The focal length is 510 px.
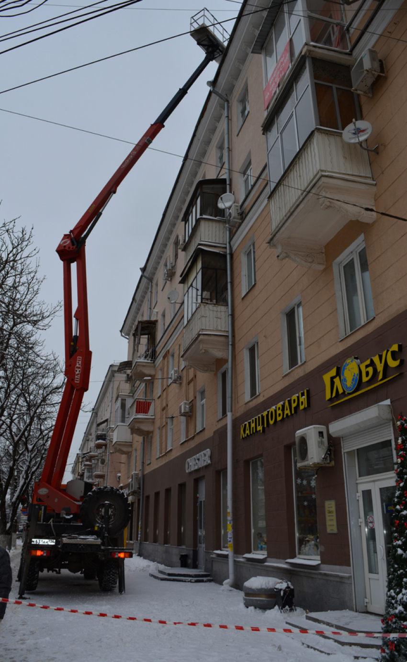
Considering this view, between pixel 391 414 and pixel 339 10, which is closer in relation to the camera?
pixel 391 414

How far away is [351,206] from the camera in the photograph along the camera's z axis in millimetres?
8719

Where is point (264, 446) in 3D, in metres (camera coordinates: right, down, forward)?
(1.51, 2.87, 12.67)

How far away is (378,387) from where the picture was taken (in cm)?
813

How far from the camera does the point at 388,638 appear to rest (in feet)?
17.6

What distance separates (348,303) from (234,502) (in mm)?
7232

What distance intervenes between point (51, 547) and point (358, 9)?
40.3 ft

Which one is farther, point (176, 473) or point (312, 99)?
point (176, 473)

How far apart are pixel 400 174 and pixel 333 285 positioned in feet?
8.14

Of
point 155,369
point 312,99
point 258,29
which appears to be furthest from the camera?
point 155,369

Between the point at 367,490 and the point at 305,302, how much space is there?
4225 millimetres

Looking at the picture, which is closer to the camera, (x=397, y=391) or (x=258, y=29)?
(x=397, y=391)

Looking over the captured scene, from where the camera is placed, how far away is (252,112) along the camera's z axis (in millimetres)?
16156

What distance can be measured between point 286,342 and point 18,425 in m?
15.2

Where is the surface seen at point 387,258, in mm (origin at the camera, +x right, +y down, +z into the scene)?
(2988, -1184, 8289)

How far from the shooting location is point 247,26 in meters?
16.0

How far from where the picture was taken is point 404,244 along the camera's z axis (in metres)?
7.86

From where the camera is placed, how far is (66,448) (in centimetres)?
1220

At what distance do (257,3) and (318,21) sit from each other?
203 inches

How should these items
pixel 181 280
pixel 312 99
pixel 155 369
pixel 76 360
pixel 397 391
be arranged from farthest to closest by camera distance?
pixel 155 369 > pixel 181 280 > pixel 76 360 > pixel 312 99 > pixel 397 391

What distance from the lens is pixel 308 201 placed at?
9406mm

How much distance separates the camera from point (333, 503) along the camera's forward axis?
9.21m

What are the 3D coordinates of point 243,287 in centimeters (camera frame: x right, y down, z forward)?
(124, -132, 1557)
